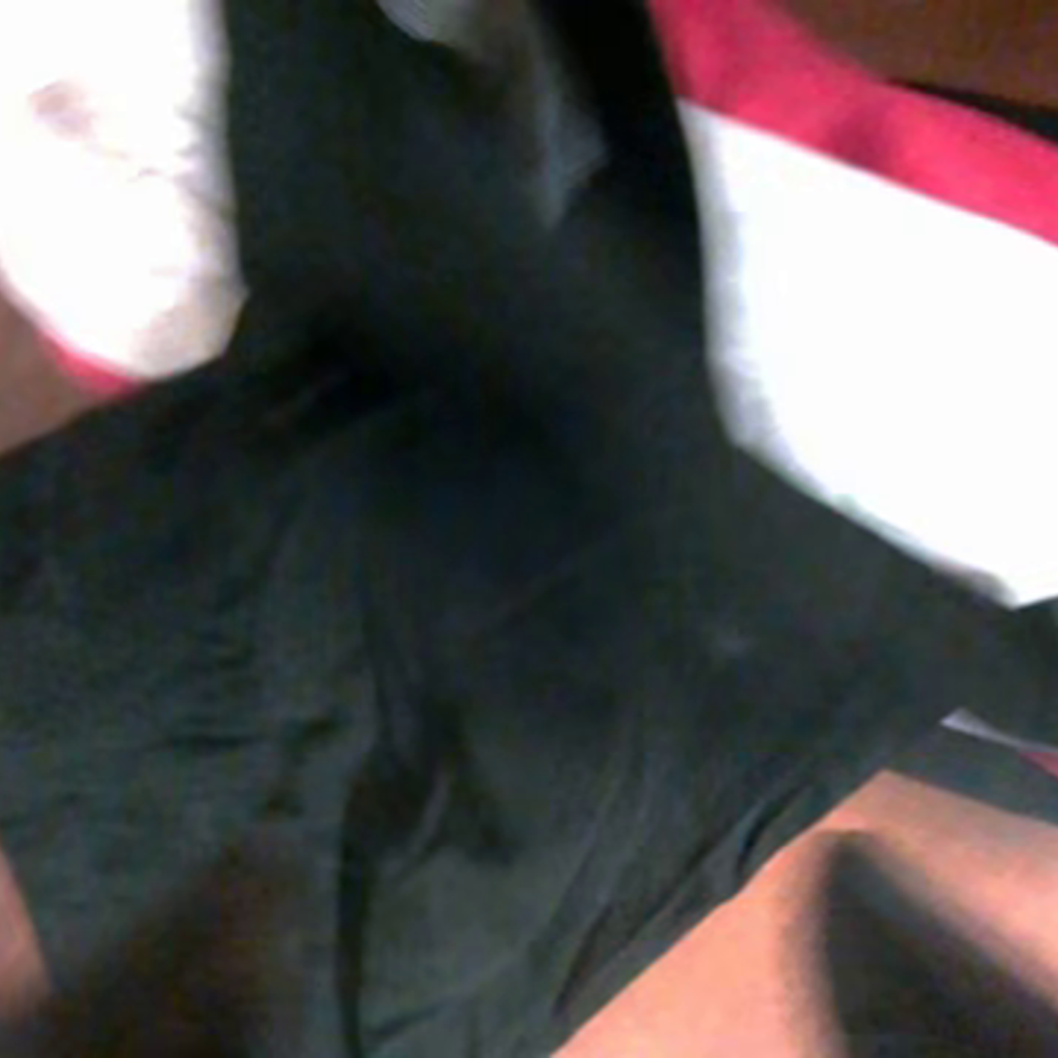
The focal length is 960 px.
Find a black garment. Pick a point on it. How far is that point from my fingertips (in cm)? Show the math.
Where the fingertips would meet: at (539, 875), depth ≈ 9.5 cm
Black garment: at (395, 618), depth ≈ 38.7 cm
Ahead = object depth − fingertip depth = 38.7 − 9.5 = 29.2 cm
Right of the fingertips ≈ -5.9 cm
Down from the fingertips ≈ 0.3 cm
Distance = √(ahead² + right² + down²) = √(29.2² + (-5.9)² + 0.3²) = 29.8 cm
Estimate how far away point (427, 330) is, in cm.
37.0
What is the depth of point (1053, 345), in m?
0.319
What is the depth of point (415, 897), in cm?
37.0
